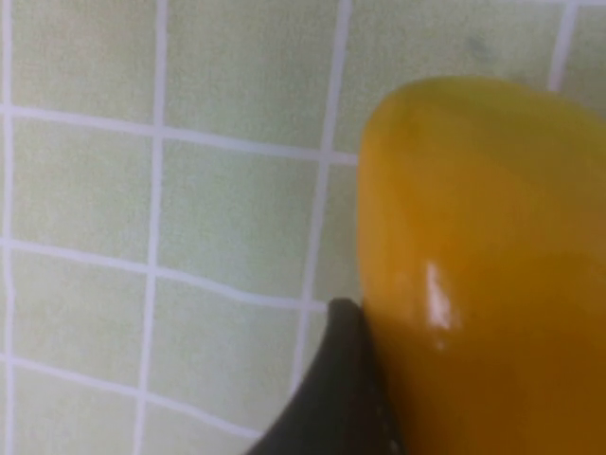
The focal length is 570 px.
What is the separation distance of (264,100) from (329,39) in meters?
0.027

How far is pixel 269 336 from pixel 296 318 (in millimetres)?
12

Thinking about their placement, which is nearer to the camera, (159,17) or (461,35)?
(461,35)

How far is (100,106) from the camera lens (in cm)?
20.0

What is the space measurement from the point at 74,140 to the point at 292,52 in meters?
0.086

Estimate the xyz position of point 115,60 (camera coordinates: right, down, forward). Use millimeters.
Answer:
(-63, -61, 196)

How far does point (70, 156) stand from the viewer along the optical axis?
0.681 ft

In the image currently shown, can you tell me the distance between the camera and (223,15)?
0.601ft

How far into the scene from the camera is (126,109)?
19.7cm

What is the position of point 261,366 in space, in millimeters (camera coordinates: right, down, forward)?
(-14, 43, 197)

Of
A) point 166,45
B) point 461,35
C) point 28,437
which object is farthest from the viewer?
point 28,437

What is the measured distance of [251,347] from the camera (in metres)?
0.197

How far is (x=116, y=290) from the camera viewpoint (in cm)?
21.1

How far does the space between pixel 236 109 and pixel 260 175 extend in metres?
0.023

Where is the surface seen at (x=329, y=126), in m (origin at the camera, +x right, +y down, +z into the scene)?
(0.009, -0.035, 0.176)

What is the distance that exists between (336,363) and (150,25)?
147 millimetres

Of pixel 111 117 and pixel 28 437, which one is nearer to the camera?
pixel 111 117

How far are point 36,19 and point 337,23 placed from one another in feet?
0.354

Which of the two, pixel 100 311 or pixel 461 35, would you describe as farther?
pixel 100 311

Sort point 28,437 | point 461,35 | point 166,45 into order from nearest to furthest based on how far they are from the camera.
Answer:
point 461,35
point 166,45
point 28,437

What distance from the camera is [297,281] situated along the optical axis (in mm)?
190

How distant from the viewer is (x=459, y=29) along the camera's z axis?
0.160m

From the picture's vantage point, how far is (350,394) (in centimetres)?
7.8
